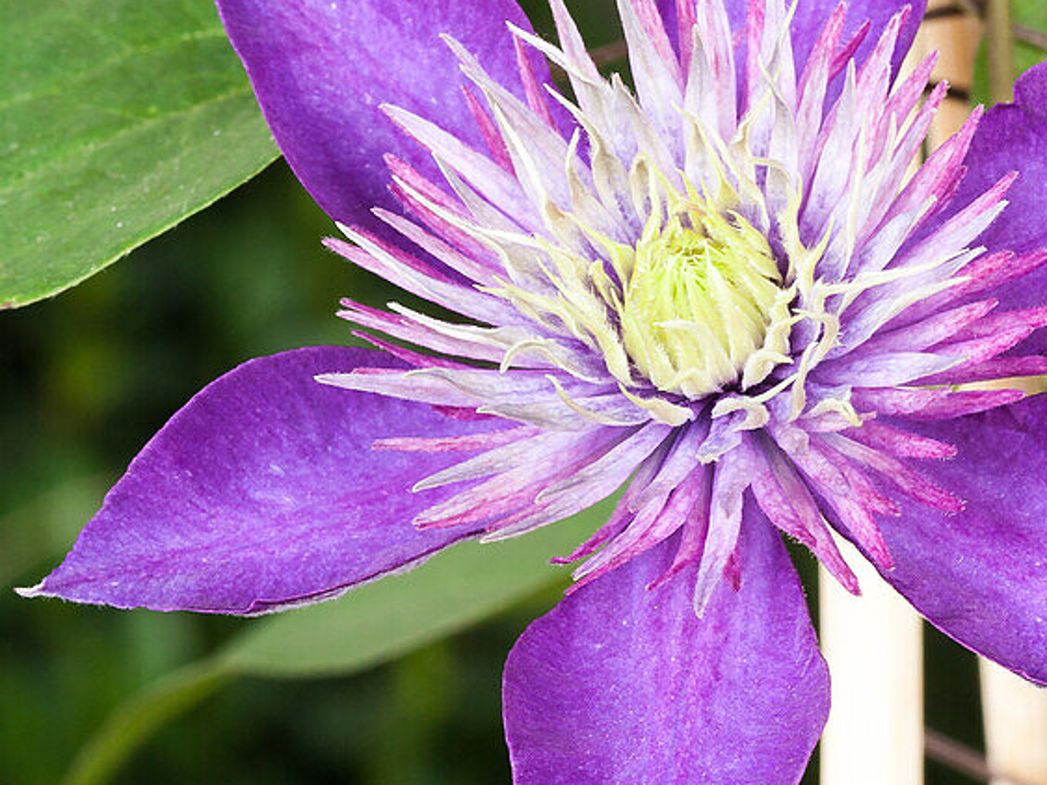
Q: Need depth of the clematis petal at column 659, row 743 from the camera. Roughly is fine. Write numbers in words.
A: Twenty-four centimetres.
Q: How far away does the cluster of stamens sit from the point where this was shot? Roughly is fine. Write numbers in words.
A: Twenty-six centimetres.
